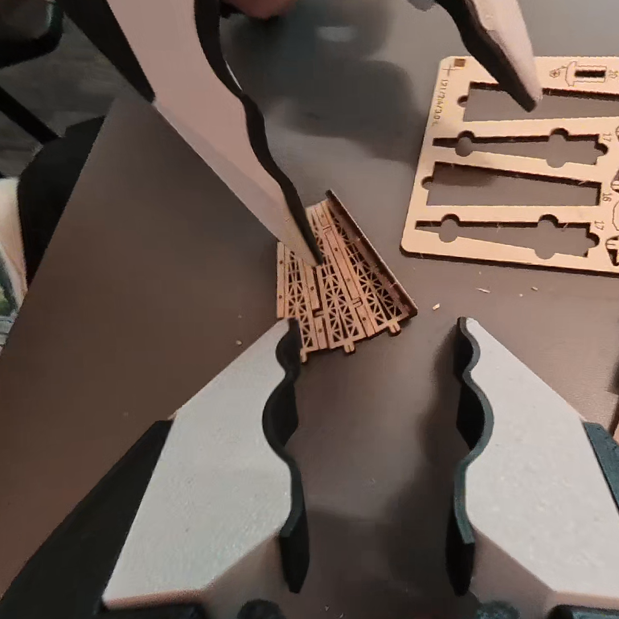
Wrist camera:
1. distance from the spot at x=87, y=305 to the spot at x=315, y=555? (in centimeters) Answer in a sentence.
Taking depth into account, the spot at x=87, y=305 and the spot at x=315, y=555 are 13 cm apart.
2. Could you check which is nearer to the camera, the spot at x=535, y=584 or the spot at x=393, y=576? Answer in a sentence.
Between the spot at x=535, y=584 and the spot at x=393, y=576, the lens is nearest to the spot at x=535, y=584.
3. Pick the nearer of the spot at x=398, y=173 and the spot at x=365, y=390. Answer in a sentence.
In the depth comparison of the spot at x=398, y=173 and the spot at x=365, y=390, the closer one is the spot at x=365, y=390.
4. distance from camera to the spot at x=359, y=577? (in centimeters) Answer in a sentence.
From the lens, the spot at x=359, y=577 is about 13 cm away.
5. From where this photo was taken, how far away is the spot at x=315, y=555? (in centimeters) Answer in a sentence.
As far as I can tell, the spot at x=315, y=555 is 14 cm from the camera.
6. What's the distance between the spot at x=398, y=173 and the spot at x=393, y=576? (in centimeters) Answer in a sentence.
The segment joining the spot at x=398, y=173 and the spot at x=393, y=576 has a length of 14 cm.
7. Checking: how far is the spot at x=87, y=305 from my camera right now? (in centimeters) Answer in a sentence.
The camera depth at the spot at x=87, y=305 is 20 cm.
